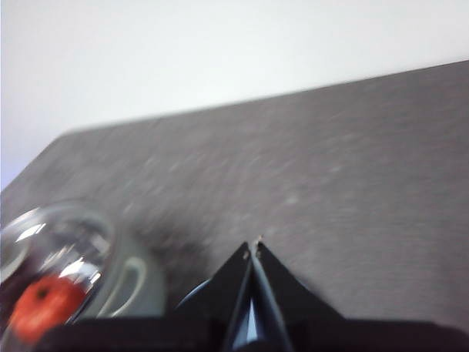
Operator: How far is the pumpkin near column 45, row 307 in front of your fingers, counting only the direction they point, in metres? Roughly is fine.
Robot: 0.19 metres.
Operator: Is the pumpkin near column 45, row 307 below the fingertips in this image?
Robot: Yes.
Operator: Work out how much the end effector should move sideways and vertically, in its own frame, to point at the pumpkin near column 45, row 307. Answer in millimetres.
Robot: 226 millimetres left; 193 millimetres down.
